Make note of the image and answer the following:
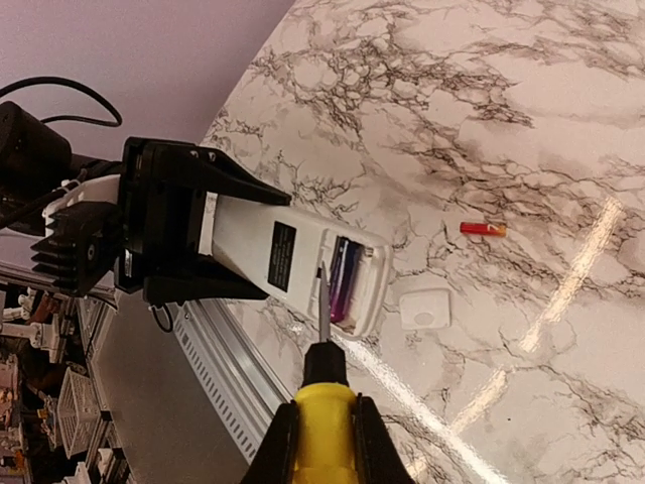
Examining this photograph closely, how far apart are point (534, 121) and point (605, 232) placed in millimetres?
126

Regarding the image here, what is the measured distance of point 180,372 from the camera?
51.8cm

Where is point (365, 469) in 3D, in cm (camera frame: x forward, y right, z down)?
(6.2, 1.1, 4.9)

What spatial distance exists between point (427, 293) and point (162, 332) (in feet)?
1.587

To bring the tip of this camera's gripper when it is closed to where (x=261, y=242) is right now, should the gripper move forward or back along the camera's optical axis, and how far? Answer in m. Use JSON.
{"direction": "forward", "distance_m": 0.106}

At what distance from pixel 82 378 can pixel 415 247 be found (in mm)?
1319

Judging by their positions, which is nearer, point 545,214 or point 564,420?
point 564,420

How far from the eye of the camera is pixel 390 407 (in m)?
0.302

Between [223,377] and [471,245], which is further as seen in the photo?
[223,377]

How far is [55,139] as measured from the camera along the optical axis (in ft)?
0.597

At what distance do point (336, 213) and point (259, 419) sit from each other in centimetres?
27.3

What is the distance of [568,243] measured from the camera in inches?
9.42

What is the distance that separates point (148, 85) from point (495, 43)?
62.1 centimetres

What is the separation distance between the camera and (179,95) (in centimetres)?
65.4

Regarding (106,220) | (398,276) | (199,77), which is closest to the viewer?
(106,220)

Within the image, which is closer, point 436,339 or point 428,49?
point 436,339

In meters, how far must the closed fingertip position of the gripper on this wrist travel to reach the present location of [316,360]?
0.016

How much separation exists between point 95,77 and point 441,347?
717 millimetres

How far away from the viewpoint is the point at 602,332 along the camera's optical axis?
205 mm

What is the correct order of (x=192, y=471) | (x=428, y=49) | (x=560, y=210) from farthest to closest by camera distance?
(x=192, y=471) > (x=428, y=49) > (x=560, y=210)

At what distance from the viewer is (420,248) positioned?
32.8 centimetres

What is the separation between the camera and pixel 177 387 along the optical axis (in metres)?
0.515

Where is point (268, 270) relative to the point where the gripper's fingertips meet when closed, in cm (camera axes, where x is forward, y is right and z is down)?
(10.5, -2.9, -3.3)

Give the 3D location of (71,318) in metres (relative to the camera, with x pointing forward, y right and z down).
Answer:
(1.062, -0.912, 0.293)

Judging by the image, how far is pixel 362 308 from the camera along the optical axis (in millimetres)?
169

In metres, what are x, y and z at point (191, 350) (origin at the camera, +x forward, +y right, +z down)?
(0.511, -0.195, 0.176)

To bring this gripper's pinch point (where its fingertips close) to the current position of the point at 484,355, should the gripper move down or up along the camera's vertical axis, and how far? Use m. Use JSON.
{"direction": "down", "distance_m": 0.048}
